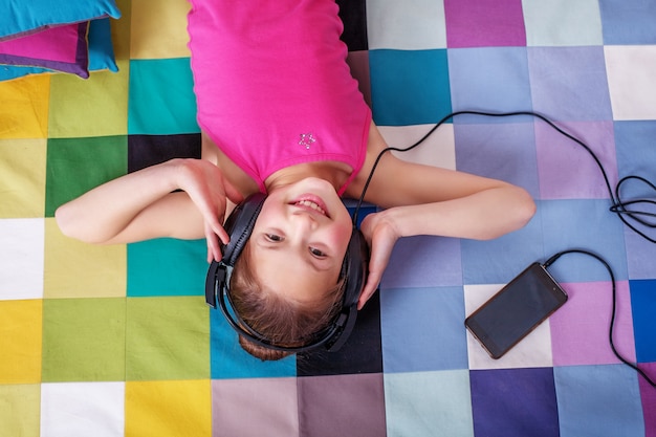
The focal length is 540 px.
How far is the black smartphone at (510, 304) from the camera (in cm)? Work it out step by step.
Edges: (478, 341), (553, 278)
True size across the line of sight ≈ 20.7 cm
Size in the image = √((553 - 478)² + (341 - 278)²) = 98 px
Depth = focal length × true size / size in the image = 540 × 20.7 / 98 = 114.1 cm
